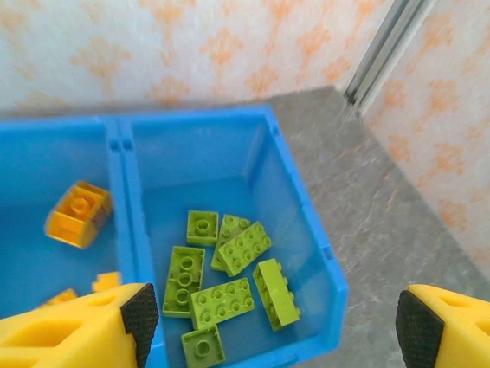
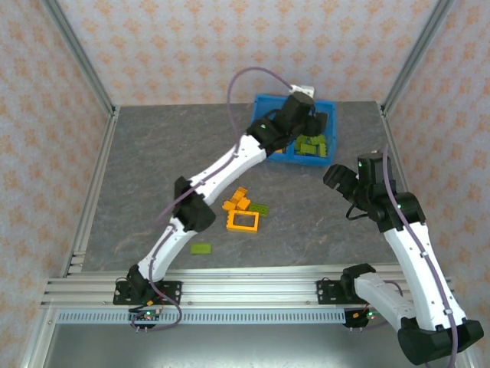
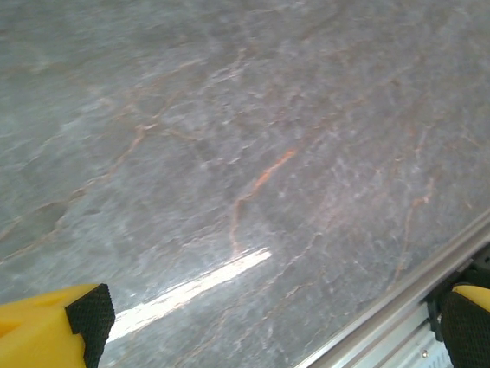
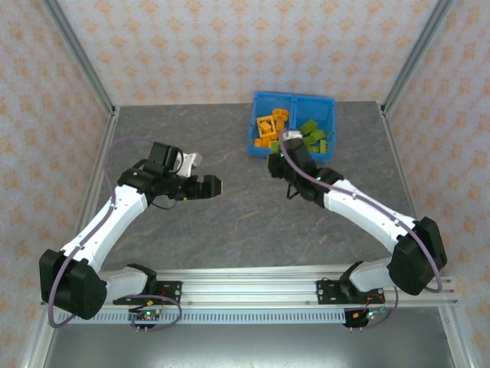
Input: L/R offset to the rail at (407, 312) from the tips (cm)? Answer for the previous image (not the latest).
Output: 16.2 centimeters to the right.
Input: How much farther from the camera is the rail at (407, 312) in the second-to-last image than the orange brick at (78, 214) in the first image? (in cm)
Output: 10.0 centimeters.
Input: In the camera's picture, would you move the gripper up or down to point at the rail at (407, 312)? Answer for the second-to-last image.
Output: Down.
